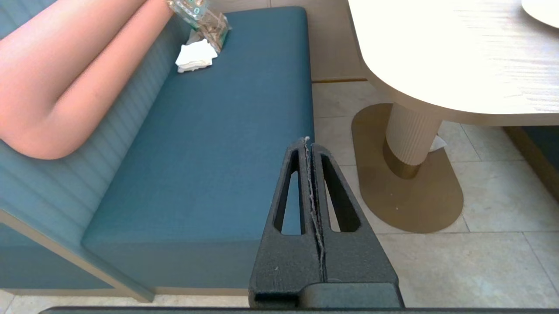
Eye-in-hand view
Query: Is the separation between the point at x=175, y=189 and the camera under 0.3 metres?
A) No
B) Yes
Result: A) No
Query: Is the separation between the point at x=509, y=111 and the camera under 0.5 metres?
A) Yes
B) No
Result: A) Yes
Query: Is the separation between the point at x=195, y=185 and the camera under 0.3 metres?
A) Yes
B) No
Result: B) No
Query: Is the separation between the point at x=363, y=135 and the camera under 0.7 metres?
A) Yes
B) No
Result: B) No
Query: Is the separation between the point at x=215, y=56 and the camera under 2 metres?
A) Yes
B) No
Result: A) Yes
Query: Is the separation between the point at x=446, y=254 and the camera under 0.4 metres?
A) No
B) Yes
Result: A) No
